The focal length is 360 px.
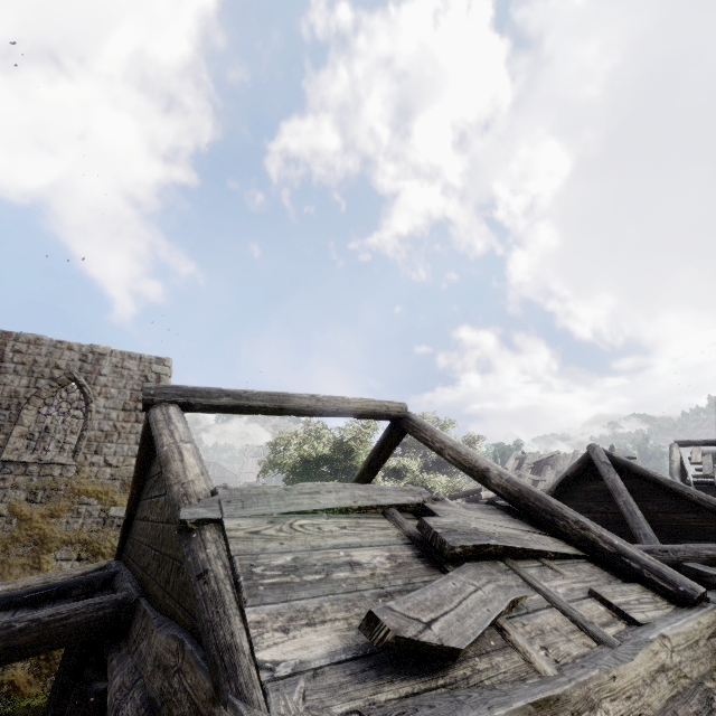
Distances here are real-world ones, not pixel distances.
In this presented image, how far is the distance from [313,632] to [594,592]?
2.97 meters

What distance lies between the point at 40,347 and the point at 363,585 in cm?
1607

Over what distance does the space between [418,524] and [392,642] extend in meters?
1.58

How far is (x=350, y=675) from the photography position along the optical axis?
1.93 m

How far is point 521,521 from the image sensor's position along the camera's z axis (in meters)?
5.04

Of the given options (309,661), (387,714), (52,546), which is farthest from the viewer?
(52,546)

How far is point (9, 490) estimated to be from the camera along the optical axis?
1145cm

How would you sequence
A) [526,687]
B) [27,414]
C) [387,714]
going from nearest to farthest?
1. [387,714]
2. [526,687]
3. [27,414]

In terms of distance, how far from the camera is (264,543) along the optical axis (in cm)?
278

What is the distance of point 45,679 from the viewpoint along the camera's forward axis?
1021cm

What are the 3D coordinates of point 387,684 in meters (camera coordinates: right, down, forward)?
(0.16, 1.77, 1.95)

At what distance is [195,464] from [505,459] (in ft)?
146

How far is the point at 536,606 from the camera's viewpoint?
3.05m

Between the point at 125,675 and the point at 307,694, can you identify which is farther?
the point at 125,675

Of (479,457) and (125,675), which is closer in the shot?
(125,675)

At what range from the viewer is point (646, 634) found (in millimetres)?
2963

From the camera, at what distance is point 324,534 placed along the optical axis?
3148 mm

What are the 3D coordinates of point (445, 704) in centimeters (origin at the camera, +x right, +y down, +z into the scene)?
(46, 181, 187)

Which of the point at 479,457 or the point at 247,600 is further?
the point at 479,457

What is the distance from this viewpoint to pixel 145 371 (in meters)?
14.5

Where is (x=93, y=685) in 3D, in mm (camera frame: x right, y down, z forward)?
(-3089, 3820, 4180)

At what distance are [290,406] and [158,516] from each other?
2.67 meters

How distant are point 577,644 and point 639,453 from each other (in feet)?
219
